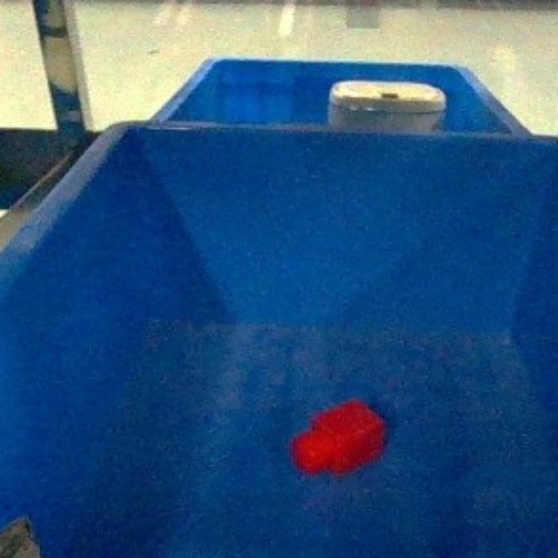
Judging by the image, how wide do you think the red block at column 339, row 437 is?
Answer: ~0.044 metres.
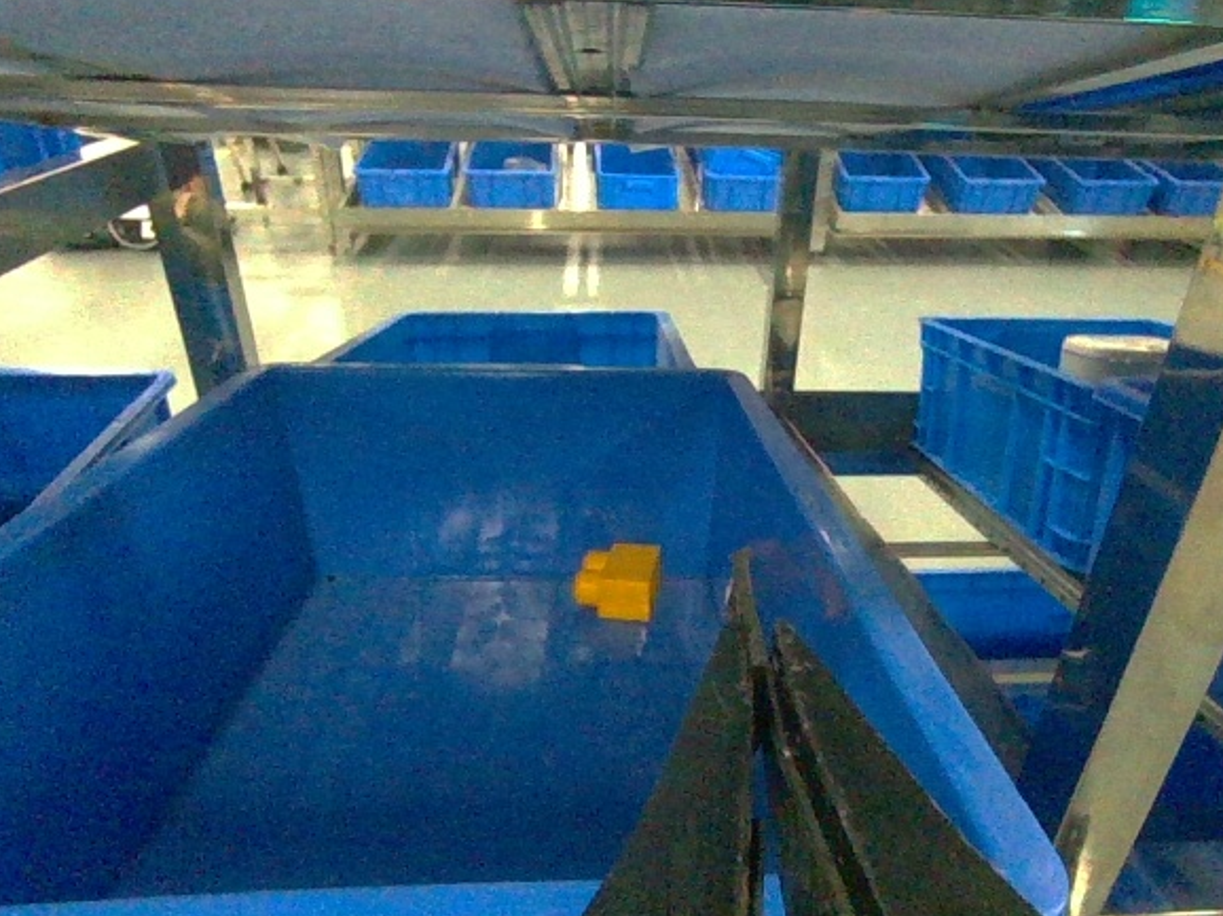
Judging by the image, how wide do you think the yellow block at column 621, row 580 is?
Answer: ~0.063 metres.
